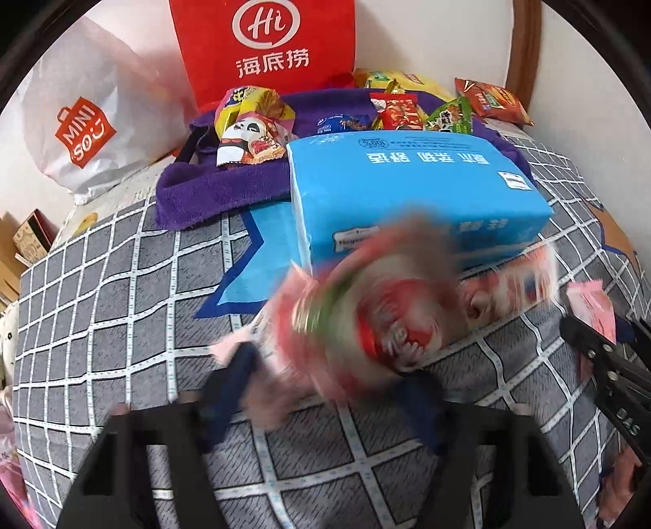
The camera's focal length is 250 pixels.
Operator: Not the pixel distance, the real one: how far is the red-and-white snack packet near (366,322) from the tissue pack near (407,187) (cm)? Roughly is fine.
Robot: 6
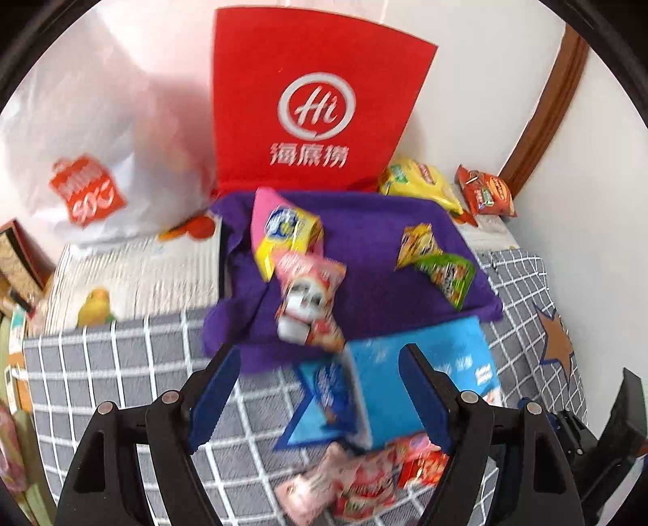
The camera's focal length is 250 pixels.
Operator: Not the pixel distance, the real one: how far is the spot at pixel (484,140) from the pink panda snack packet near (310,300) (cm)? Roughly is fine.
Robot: 56
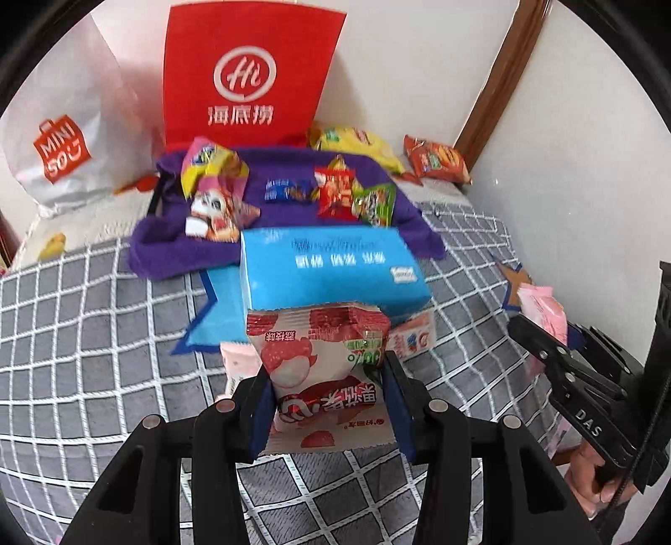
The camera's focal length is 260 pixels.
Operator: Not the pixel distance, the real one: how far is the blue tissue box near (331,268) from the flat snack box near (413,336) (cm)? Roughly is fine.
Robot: 10
